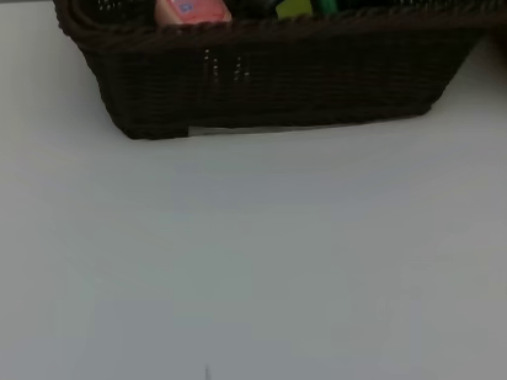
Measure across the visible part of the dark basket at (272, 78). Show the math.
True size ≈ 25.5 cm
Edges: (86, 62), (463, 62)
Size in pixels = 463 − 86 = 377 px
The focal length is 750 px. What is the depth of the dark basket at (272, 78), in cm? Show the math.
Depth = focal length × true size ÷ size in pixels = 750 × 25.5 ÷ 377 = 50.7 cm
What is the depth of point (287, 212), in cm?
50.7
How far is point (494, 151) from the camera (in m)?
0.541
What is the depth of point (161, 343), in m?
0.445
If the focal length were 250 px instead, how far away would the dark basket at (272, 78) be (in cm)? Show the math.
Depth = focal length × true size ÷ size in pixels = 250 × 25.5 ÷ 377 = 16.9 cm
